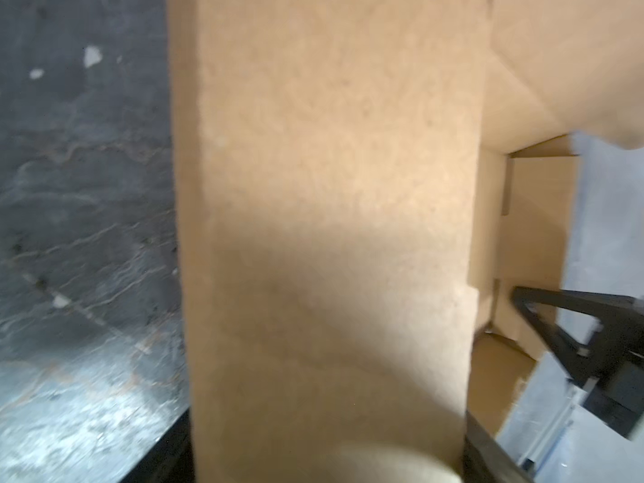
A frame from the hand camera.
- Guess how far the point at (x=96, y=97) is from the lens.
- around 104 millimetres
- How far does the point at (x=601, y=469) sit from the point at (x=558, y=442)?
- around 132 millimetres
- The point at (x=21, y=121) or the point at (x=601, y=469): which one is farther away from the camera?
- the point at (x=601, y=469)
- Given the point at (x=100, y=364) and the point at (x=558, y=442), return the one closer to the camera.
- the point at (x=100, y=364)
